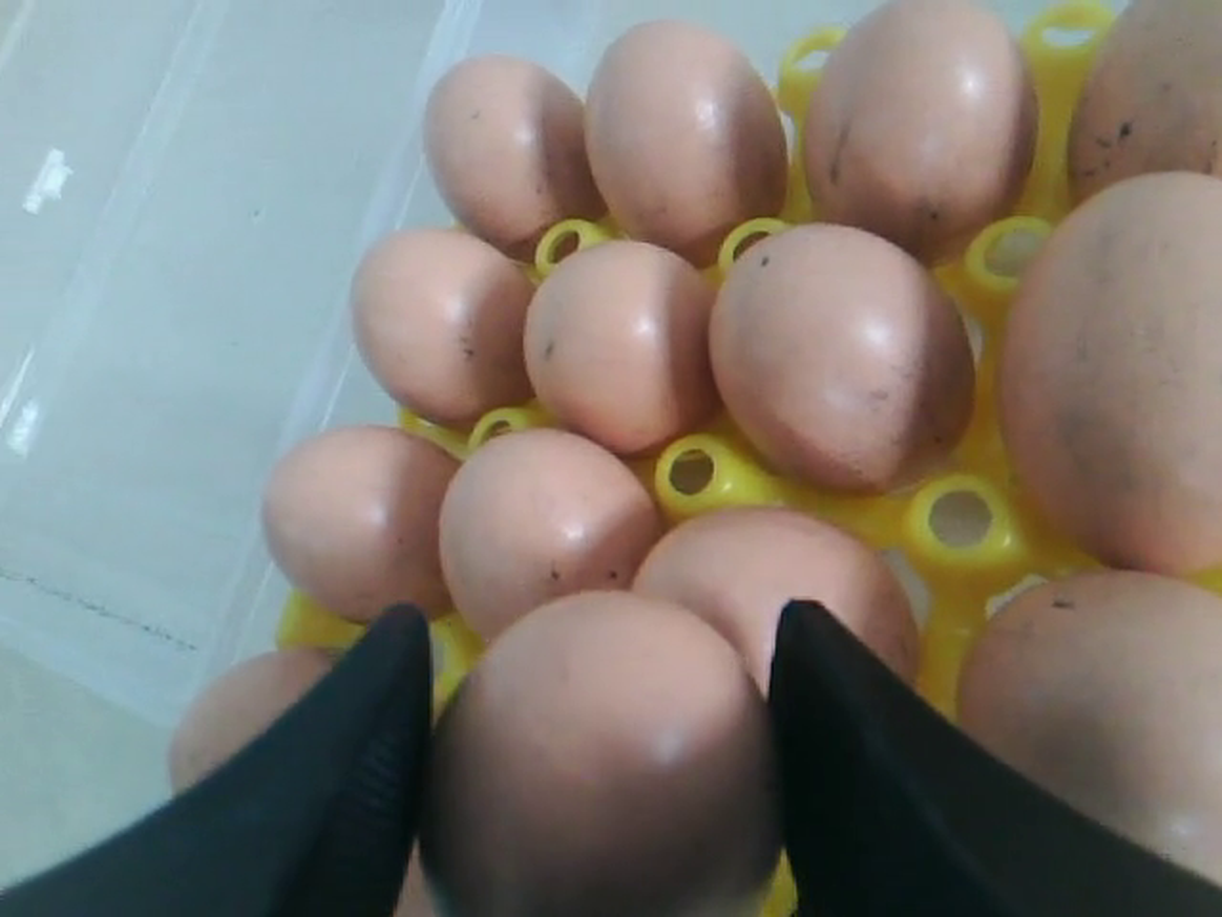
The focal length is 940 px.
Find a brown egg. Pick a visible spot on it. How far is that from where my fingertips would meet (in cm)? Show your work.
Where the fingertips would meet: pixel (603, 670), depth ≈ 12.0 cm
Brown egg: pixel (604, 784), depth ≈ 9.1 cm
Ahead = object depth - fingertip depth = 9.1 - 12.0 = -2.9 cm
Right of the fingertips ≈ 0.0 cm
Down from the fingertips ≈ 0.3 cm
Total distance = √(ahead² + right² + down²) = √((-2.9)² + 0.0² + 0.3²) = 2.9 cm
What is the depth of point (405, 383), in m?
0.21
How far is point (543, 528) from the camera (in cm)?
16.8
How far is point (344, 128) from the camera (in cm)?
36.1
